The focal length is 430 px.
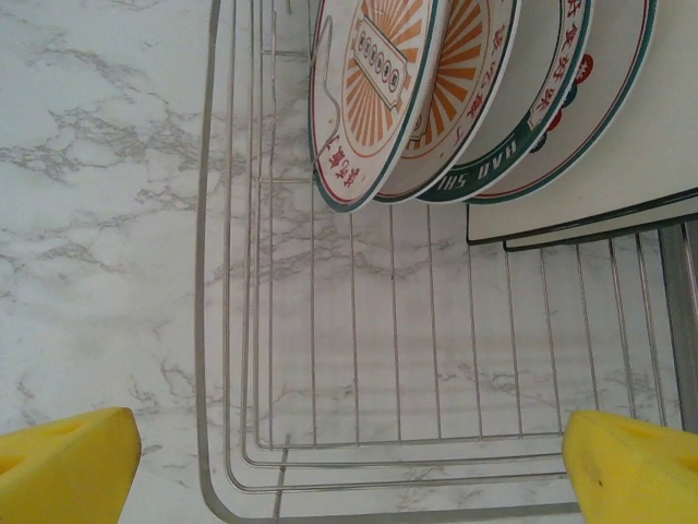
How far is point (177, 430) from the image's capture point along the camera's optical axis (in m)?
0.315

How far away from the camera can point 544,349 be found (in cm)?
34.6

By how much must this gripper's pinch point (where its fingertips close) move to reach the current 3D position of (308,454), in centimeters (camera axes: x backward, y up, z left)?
(-22.6, -10.5, 3.1)

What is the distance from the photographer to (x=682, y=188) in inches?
8.34

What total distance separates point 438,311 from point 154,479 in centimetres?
24.6

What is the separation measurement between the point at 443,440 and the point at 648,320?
7.90 inches

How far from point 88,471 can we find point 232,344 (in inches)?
10.03

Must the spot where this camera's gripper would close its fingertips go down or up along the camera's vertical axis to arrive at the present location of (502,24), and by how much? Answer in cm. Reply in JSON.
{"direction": "up", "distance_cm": 15.5}

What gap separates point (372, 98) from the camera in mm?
271

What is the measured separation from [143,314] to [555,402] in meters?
0.330

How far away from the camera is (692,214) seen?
231 millimetres

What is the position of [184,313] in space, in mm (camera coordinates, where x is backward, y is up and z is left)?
(-329, -37, 126)

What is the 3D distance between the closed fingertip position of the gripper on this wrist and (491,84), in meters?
0.180

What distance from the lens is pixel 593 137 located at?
0.227 m

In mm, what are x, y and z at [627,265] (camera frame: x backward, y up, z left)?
(-363, 0, -238)

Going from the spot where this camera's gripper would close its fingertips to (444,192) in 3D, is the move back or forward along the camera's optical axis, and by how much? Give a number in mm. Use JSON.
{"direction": "forward", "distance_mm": 189}

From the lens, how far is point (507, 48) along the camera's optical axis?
0.196 meters

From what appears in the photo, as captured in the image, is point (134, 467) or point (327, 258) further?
point (327, 258)

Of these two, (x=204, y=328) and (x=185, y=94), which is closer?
(x=204, y=328)

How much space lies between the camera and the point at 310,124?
35.0cm

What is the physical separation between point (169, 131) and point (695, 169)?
35.4cm

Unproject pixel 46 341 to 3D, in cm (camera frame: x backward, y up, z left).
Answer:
(-31.8, -5.6, 22.6)

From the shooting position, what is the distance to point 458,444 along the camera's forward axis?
32.9 cm

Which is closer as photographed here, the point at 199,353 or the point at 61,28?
the point at 199,353

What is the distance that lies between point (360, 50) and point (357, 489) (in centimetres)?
31.3

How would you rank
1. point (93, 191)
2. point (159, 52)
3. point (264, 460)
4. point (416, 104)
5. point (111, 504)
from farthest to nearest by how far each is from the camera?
point (159, 52) → point (93, 191) → point (264, 460) → point (416, 104) → point (111, 504)

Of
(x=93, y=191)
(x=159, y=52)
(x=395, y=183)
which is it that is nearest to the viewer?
(x=395, y=183)
